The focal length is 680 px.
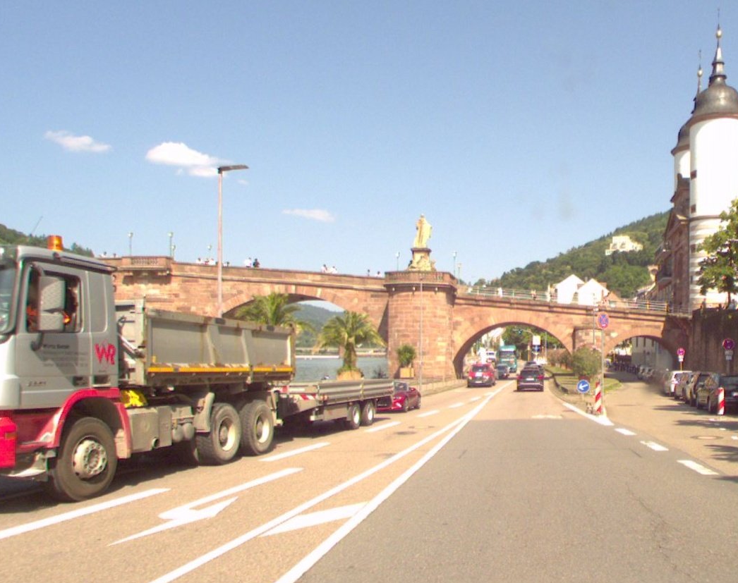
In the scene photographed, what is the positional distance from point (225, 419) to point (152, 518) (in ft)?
15.8

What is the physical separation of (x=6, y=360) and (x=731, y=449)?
1121 centimetres

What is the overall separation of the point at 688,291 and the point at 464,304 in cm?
2110

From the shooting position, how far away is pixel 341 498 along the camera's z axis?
839cm

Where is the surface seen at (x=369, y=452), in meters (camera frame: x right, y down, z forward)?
(0.06, 3.07, 13.23)

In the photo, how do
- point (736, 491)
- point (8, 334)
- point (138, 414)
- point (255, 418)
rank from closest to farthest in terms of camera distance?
point (736, 491), point (8, 334), point (138, 414), point (255, 418)

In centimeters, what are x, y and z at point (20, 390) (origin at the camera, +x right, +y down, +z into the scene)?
(-373, 113, 855)

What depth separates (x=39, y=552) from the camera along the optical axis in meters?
6.58

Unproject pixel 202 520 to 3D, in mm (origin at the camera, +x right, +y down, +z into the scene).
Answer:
(-1694, 2404, 7552)

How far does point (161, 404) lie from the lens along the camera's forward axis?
40.4 feet

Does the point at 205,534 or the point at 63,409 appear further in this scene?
the point at 63,409

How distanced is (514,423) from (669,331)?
4698cm

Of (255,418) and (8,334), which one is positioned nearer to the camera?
(8,334)

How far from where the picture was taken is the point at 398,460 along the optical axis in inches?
465

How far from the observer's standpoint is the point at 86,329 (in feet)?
31.6

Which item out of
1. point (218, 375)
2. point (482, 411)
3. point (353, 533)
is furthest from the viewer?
point (482, 411)

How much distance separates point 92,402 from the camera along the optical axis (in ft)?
33.5

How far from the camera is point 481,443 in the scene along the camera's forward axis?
546 inches

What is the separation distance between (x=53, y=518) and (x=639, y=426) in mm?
13449

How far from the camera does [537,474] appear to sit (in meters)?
9.38

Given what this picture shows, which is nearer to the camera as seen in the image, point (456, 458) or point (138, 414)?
point (138, 414)

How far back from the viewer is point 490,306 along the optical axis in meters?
64.5

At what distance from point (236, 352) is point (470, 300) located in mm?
53271
